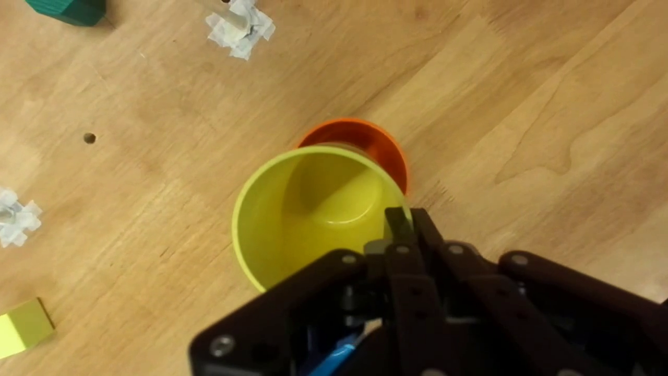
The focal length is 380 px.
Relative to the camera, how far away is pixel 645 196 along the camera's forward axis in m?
0.326

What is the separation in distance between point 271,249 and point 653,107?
0.331m

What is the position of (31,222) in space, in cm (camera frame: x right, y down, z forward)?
(-25.9, 2.8, 32.7)

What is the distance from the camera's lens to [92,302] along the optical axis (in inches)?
13.39

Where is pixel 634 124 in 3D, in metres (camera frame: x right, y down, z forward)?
(0.247, -0.054, 0.316)

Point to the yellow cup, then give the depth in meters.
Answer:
(318,208), 0.238 meters

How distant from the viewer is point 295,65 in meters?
0.306

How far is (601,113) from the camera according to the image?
1.031ft

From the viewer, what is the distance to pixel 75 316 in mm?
342

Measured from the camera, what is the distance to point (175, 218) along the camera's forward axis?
32.7cm

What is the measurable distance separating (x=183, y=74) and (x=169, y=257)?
0.156 metres

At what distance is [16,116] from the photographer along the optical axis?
31.1cm

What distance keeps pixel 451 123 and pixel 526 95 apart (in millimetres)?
64

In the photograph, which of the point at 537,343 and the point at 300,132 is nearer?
the point at 537,343

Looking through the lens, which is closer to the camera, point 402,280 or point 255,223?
point 402,280

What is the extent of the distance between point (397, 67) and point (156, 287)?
0.916ft

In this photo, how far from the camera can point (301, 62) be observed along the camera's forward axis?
0.306 m

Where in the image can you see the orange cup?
[383,151]

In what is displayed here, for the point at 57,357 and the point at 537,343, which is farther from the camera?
the point at 57,357
